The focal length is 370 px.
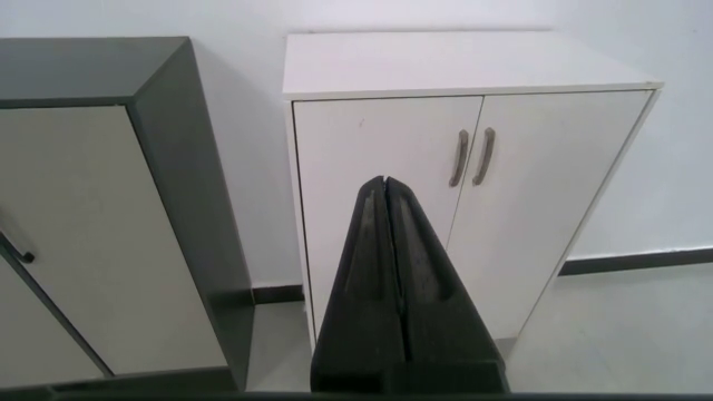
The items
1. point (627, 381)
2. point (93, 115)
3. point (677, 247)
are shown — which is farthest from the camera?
point (677, 247)

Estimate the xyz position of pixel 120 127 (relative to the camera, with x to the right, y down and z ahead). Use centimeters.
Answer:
(-25.2, -8.4, 38.6)

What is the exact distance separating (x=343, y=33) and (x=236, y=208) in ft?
1.319

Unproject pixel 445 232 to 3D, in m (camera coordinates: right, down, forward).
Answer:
(0.132, 0.039, 0.539)

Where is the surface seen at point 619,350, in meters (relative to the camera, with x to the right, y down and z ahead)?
(0.635, 0.347, 0.866)

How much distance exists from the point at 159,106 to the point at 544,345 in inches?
36.68

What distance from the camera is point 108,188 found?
16.86 inches

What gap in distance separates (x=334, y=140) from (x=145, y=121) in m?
0.209

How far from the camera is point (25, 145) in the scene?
0.386m

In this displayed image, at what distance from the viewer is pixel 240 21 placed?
0.545m

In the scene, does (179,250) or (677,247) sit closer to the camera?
(179,250)

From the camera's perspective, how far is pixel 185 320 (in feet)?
1.938

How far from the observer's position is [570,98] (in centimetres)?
43.2

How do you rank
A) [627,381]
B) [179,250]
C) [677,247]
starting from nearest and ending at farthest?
[179,250] → [627,381] → [677,247]

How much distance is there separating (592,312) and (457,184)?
0.720 meters

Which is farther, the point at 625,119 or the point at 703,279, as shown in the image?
the point at 703,279

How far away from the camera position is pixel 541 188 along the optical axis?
516mm

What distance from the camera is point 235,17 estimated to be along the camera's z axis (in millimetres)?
540

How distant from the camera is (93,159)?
0.404 metres

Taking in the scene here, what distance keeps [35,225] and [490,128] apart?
576 mm

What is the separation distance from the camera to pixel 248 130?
650mm

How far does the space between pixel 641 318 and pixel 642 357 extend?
4.37 inches
